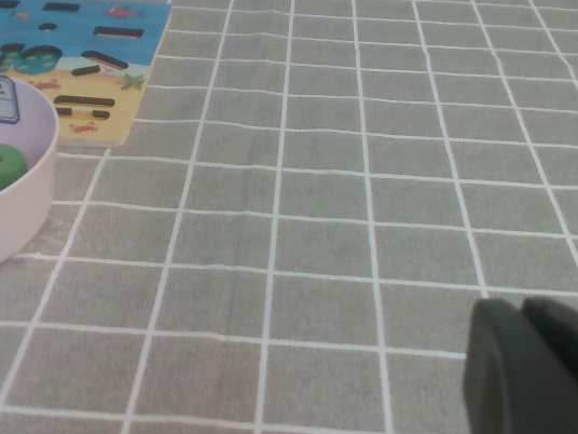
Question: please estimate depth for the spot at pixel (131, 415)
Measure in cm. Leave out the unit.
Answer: 24.9

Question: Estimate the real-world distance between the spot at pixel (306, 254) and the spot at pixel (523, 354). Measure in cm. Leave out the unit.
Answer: 23.1

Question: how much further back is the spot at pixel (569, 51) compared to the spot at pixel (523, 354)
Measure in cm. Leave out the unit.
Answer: 38.9

